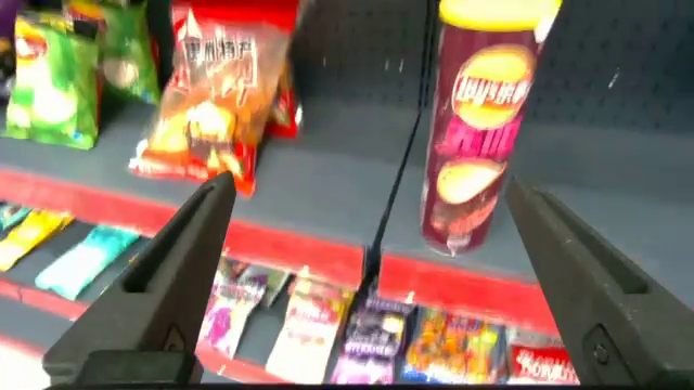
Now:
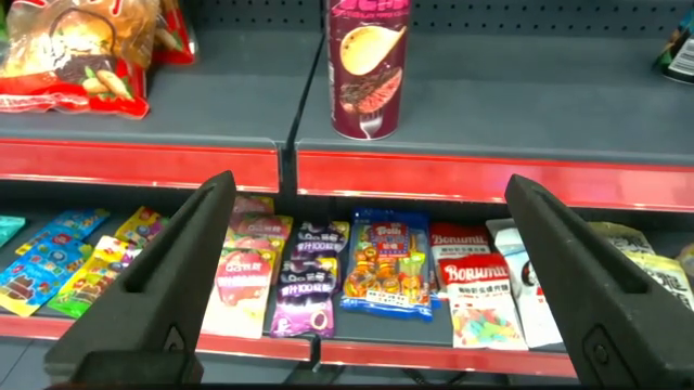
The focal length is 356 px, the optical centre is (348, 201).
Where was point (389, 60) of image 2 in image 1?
[484, 193]
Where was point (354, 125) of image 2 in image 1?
[441, 241]
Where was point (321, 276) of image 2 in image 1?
[385, 339]
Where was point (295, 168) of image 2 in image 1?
[378, 270]
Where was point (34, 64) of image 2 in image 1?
[174, 141]
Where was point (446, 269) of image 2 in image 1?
[518, 359]
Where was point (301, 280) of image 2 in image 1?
[365, 339]
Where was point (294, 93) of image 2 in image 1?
[385, 185]
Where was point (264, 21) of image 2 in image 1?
[364, 95]
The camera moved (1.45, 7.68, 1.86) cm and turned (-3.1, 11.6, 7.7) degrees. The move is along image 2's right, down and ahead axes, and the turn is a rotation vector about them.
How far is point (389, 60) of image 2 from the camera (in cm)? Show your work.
Match in image 1: (484, 193)
Lens distortion: small
Corrected for the turn = (484, 193) rotated by (3.1, -11.6, -7.7) degrees = (403, 162)
Disparity in y = 162 - 60 = 102 px
Pixels from centre = 162 - 201 = -39 px
Depth = (focal length · move down - pixels from centre · move ahead) / disparity = (356 · 7.68 - (-39) · 1.86) / 102 = (2734.08 - (-72.54)) / 102 = 2806.62 / 102 = 27.5 cm
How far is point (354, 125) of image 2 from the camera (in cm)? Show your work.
Match in image 1: (441, 241)
Lens distortion: small
Corrected for the turn = (441, 241) rotated by (3.1, -11.6, -7.7) degrees = (370, 213)
Disparity in y = 213 - 125 = 88 px
Pixels from centre = 213 - 201 = 12 px
Depth = (focal length · move down - pixels from centre · move ahead) / disparity = (356 · 7.68 - 12 · 1.86) / 88 = (2734.08 - 22.32) / 88 = 2711.76 / 88 = 30.8 cm
